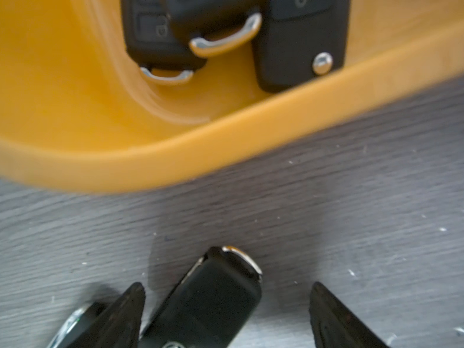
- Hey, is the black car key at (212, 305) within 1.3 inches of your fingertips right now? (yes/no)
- Yes
